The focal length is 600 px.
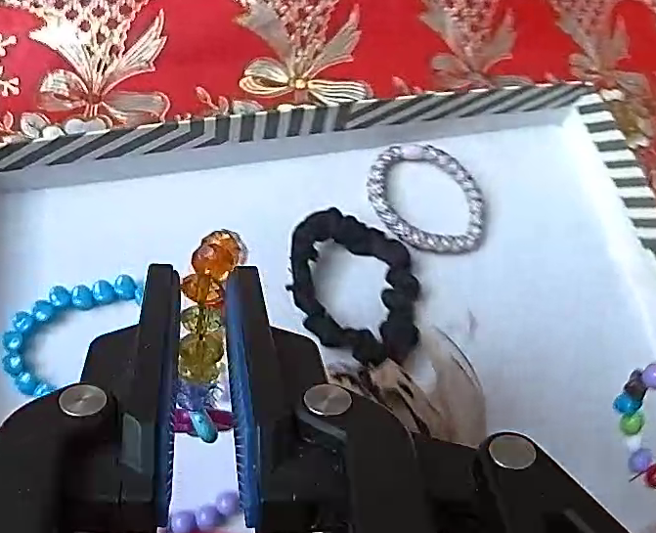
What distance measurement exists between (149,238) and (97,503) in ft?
0.642

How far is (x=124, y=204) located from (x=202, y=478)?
0.408ft

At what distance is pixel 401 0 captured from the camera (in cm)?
32.2

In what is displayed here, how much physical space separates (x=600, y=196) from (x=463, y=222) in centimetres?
8.9

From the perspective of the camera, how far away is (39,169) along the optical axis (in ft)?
0.777

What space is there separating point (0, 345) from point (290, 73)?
0.200m

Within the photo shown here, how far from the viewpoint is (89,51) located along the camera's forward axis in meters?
0.277

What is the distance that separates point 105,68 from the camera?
11.02 inches

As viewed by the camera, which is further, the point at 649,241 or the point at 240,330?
the point at 649,241

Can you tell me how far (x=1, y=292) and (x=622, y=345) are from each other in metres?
0.295

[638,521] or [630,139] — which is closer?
[638,521]

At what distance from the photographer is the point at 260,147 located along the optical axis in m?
0.269

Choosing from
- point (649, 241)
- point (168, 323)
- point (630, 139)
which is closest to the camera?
point (168, 323)

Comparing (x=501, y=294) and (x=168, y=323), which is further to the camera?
(x=501, y=294)

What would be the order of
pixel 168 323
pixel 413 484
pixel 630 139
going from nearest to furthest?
pixel 413 484
pixel 168 323
pixel 630 139

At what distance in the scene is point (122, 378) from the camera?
0.089 metres

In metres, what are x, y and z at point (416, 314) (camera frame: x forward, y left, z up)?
(0.268, -0.040, -0.022)

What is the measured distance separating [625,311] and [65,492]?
292 millimetres

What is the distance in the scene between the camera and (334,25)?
1.027 feet

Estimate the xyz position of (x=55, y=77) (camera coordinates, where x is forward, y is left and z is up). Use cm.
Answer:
(27.4, 13.8, 9.4)

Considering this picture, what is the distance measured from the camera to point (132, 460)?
0.076m

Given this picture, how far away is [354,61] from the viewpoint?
31.9cm

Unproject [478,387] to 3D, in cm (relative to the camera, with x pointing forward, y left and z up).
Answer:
(25.8, -6.7, -5.5)
